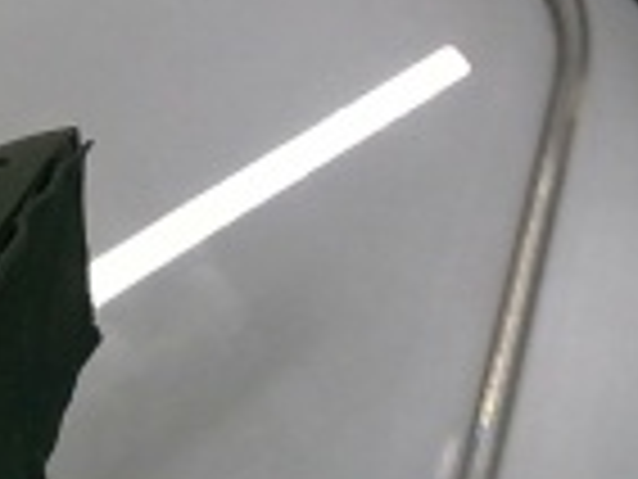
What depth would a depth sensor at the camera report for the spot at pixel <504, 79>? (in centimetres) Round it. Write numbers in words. Eighteen centimetres
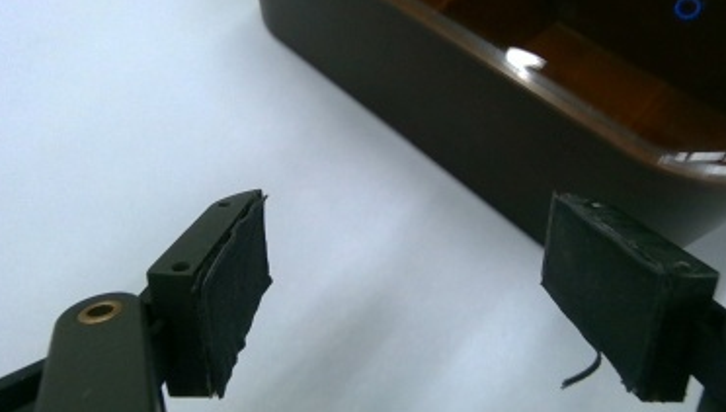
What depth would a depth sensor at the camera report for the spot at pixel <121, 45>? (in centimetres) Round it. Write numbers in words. Twenty-three centimetres
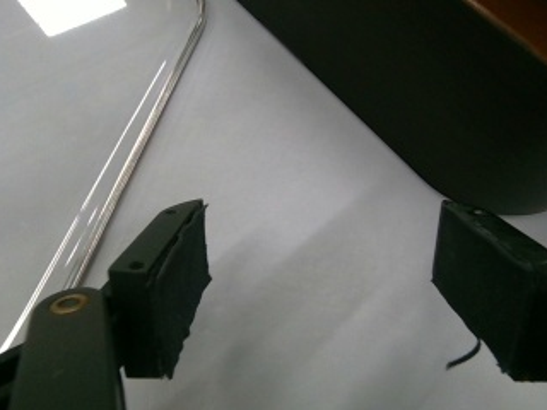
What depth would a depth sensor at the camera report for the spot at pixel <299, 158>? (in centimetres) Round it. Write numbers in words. Fifteen centimetres
